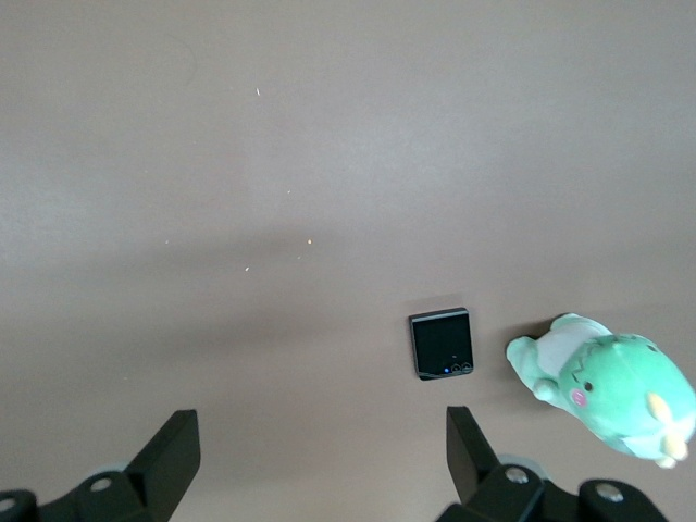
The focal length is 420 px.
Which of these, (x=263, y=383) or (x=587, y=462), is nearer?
(x=263, y=383)

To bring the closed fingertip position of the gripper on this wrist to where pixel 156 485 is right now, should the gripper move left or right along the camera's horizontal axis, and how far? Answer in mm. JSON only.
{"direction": "left", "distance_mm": 44}

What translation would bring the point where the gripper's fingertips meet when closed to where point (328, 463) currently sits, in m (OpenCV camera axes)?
(-0.017, 0.203, 0.383)

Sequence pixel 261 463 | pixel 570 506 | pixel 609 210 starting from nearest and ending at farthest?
pixel 570 506 < pixel 609 210 < pixel 261 463

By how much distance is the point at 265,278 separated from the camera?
1.656ft

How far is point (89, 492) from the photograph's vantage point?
0.330 feet

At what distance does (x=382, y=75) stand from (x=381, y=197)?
5.35 inches

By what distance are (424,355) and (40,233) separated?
1.562 feet

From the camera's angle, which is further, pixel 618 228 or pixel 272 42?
pixel 618 228

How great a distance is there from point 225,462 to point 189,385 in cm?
11.4

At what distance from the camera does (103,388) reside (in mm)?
517

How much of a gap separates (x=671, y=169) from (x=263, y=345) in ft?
1.765

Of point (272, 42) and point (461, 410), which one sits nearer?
point (461, 410)

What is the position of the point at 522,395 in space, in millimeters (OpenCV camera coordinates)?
(223, 172, 543)

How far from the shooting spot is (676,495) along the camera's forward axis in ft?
1.889

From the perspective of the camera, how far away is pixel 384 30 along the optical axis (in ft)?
1.520

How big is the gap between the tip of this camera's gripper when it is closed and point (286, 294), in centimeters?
35.2

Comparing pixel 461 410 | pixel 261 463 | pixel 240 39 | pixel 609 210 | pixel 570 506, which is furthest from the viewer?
pixel 261 463

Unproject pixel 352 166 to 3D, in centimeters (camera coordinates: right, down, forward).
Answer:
(0.3, -11.1, 48.8)

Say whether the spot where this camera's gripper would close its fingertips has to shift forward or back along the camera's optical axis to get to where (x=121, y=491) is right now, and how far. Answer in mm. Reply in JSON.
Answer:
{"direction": "back", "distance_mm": 63}

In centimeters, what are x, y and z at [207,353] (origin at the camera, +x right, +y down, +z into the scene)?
(-17.6, 11.2, 51.6)

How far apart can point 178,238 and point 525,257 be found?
417 mm

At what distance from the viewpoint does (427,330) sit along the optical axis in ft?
1.684

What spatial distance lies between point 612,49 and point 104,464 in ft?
2.609

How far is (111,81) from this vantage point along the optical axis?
18.10 inches

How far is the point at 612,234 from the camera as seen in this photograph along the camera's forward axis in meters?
0.512

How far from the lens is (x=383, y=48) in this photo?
0.467 metres
